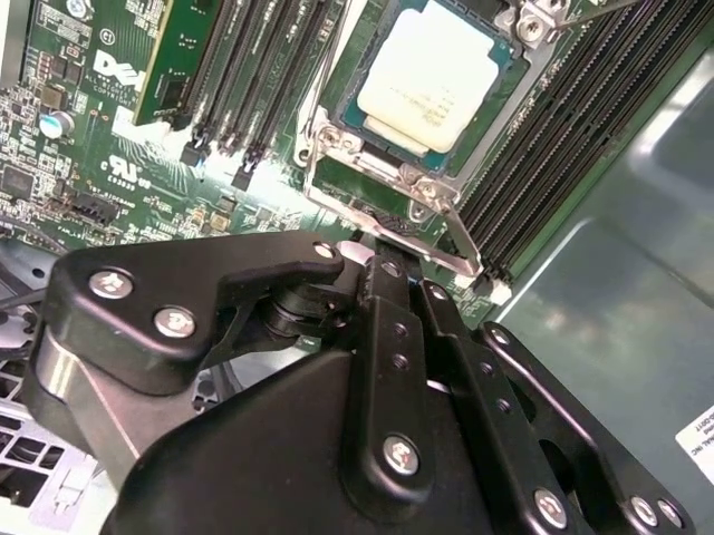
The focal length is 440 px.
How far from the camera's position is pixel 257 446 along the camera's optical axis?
61 millimetres

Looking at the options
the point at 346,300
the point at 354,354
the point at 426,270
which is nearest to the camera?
the point at 354,354

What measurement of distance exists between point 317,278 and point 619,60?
151 mm

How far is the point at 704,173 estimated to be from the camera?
0.508ft

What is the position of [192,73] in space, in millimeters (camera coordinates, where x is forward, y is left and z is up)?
(157, 58, 69)

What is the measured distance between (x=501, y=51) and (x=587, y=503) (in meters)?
0.146

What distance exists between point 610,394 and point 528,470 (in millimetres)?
101

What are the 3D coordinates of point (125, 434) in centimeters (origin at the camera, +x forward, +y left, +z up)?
(6.0, 3.2, -2.3)

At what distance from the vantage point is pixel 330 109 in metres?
0.172

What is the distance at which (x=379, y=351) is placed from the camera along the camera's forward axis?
82mm

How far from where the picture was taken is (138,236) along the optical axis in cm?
19.9

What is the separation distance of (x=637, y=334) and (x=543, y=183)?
2.92 inches

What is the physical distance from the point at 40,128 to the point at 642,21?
9.22 inches

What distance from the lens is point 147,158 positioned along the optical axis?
0.596 feet

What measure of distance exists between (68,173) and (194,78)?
72mm

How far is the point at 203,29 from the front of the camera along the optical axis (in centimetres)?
14.9

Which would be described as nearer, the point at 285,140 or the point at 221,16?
the point at 221,16

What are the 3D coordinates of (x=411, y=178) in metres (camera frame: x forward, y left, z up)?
(0.186, -0.024, 0.036)

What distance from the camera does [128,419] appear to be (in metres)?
0.062

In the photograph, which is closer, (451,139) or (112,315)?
(112,315)

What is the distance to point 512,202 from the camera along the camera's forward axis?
0.198m

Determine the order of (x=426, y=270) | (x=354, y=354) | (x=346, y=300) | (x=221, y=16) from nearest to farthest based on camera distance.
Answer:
1. (x=354, y=354)
2. (x=346, y=300)
3. (x=221, y=16)
4. (x=426, y=270)
